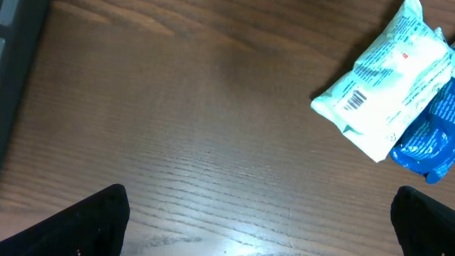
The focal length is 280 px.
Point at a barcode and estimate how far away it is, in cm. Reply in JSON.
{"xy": [357, 98], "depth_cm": 24.0}
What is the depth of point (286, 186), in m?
0.264
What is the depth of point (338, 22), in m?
0.266
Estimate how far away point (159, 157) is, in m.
0.258
